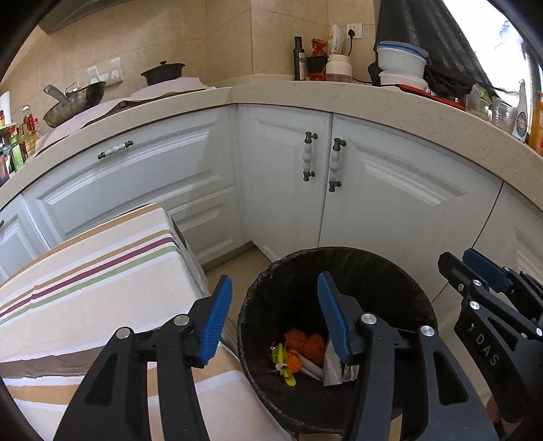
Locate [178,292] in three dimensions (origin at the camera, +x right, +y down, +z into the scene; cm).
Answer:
(-9.5, 6.4, 18.2)

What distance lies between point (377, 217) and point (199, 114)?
58.6 cm

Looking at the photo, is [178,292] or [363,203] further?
[363,203]

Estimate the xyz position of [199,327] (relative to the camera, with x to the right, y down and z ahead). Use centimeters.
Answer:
(-3.0, 4.1, 7.4)

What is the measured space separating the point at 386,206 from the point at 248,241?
741 millimetres

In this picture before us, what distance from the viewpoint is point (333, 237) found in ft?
1.699

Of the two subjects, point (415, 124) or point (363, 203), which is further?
point (363, 203)

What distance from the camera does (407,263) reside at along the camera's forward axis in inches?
13.96

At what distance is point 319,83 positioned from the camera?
1.043ft

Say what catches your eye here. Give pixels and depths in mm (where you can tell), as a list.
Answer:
- dark bottle (299, 58): 635 mm
- wok (75, 102)
- black-lined trash bin (380, 283): 304 mm
- tiled floor (231, 271)
- striped cloth (102, 271): 197 mm
- dark lidded pot (163, 73): 573 mm

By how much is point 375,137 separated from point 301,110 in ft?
0.628

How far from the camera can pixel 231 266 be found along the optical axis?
97.4cm

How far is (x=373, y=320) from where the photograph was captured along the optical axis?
71 millimetres

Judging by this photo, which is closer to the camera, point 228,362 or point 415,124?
point 228,362

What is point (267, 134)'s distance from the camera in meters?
0.558

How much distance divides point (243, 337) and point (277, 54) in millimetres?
925

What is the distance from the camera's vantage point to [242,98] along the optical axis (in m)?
0.541

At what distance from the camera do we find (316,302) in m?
0.349
